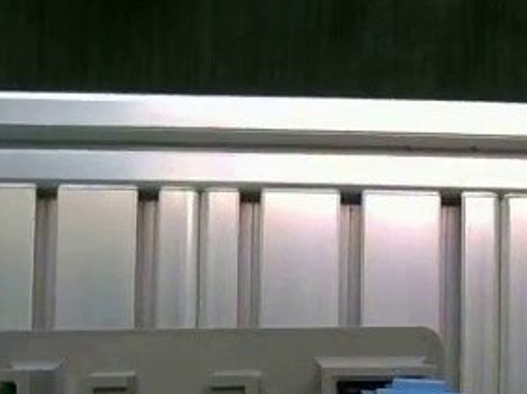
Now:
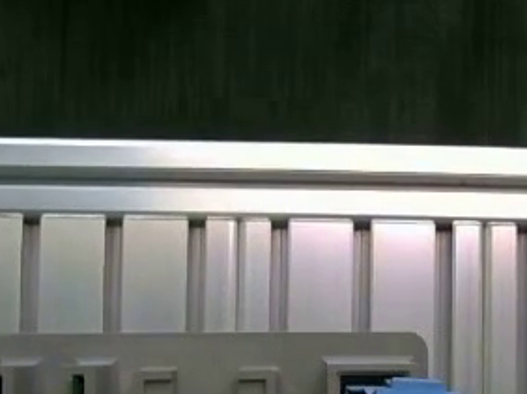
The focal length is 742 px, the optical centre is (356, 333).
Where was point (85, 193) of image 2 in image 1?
[10, 157]
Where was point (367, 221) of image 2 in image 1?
[357, 192]
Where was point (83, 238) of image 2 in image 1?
[9, 213]
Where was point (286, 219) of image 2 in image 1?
[259, 190]
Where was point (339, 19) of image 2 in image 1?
[332, 2]
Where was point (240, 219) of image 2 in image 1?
[201, 189]
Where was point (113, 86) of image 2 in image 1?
[93, 73]
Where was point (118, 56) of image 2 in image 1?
[99, 41]
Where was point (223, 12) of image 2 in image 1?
out of view
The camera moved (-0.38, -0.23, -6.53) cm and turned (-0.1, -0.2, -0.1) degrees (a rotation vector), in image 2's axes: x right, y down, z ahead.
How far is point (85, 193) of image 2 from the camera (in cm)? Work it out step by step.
Match in image 1: (10, 157)
Lens distortion: small
With the camera's turn undone = (10, 157) rotated by (0.1, 0.2, 0.1) degrees = (13, 155)
Disparity in x = 13 − 85 = -72 px
Pixels from centre = 13 − 356 = -343 px
Depth = (focal length × move right − pixels from centre × move ahead) / disparity = (742 × (-0.38) − (-343) × (-6.53)) / (-72) = (-281.96 − 2239.79) / (-72) = -2521.75 / (-72) = 35.0 cm
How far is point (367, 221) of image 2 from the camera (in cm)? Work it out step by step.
Match in image 1: (357, 192)
Lens distortion: small
With the camera's turn undone = (357, 192) rotated by (0.1, 0.2, 0.1) degrees = (360, 191)
Disparity in y = 191 − 221 = -30 px
Pixels from centre = 191 − 333 = -142 px
Depth = (focal length × move down − pixels from centre × move ahead) / disparity = (742 × (-0.23) − (-142) × (-6.53)) / (-30) = (-170.66 − 927.26) / (-30) = -1097.92 / (-30) = 36.6 cm
